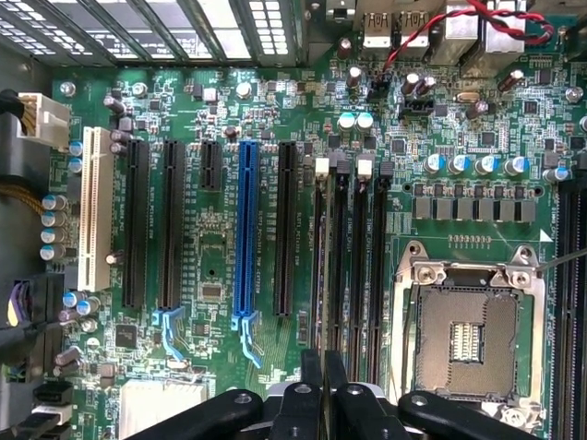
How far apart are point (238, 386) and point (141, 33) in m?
0.185

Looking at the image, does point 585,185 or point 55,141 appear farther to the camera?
point 55,141

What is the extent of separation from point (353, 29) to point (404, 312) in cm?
15.0

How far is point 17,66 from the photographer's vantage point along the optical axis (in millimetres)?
191

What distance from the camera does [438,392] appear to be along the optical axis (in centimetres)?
18.8

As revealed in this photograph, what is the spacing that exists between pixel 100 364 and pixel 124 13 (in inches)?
7.07

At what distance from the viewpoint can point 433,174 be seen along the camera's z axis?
19.1 cm

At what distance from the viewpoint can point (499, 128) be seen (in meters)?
0.189

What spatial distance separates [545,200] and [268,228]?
14.6 cm

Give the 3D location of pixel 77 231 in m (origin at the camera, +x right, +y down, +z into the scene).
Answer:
(-0.122, 0.007, 0.202)

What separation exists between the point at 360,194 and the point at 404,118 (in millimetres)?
47

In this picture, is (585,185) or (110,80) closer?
(585,185)

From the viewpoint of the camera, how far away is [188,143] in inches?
7.88

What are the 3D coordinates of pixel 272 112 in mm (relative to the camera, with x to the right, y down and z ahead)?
(-11, -59, 198)

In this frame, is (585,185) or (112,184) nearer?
(585,185)

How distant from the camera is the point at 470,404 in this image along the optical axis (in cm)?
18.6

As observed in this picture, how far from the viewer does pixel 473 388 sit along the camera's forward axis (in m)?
0.186

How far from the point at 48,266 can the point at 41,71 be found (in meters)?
0.109

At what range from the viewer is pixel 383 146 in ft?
0.634

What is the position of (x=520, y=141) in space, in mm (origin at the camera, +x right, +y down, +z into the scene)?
(118, -41, 189)

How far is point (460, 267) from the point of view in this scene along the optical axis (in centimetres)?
18.8
